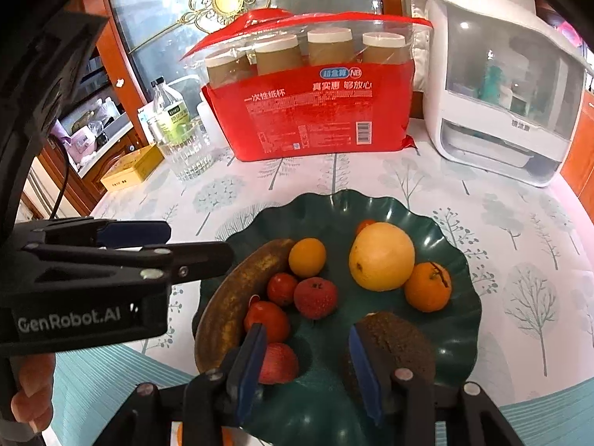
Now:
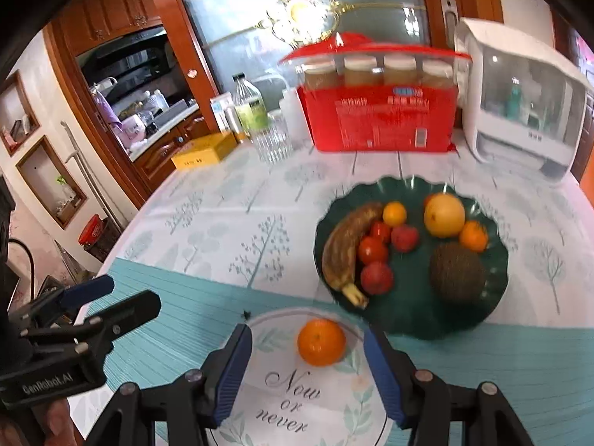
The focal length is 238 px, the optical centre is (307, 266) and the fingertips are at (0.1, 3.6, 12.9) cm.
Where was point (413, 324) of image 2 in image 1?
[319, 437]
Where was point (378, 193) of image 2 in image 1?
[293, 220]
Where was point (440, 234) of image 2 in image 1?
[376, 286]
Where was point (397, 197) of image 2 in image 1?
[319, 224]
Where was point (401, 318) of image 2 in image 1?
[299, 429]
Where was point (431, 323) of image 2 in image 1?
[349, 434]
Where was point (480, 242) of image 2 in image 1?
[438, 297]
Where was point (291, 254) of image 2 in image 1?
[183, 312]
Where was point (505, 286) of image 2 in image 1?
[474, 359]
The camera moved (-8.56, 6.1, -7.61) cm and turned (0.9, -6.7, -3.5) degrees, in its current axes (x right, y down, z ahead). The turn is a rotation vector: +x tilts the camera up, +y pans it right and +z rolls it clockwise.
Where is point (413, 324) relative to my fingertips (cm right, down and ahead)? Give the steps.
Match in image 1: (319, 437)
Lens distortion: too large to triangulate
Depth by eye ≈ 20.9 cm
Right of the camera ≈ 10.3 cm
Down from the camera ≈ 5.6 cm
From the fingertips = (right, down, depth) - fingertips = (10.3, 5.6, 20.9) - (0.1, 3.6, 12.9) = (10.2, 2.0, 8.0) cm
Between the fingers? no
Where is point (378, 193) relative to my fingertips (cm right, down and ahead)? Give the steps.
Match in image 1: (293, 220)
Lens distortion: too large to triangulate
Depth by eye ≈ 31.7 cm
Right of the camera ≈ 10.1 cm
Down from the camera ≈ -10.3 cm
From the fingertips = (right, down, depth) - fingertips = (10.1, -10.3, 31.7) - (0.1, 3.6, 12.9) = (10.0, -13.9, 18.8) cm
Between the fingers? no
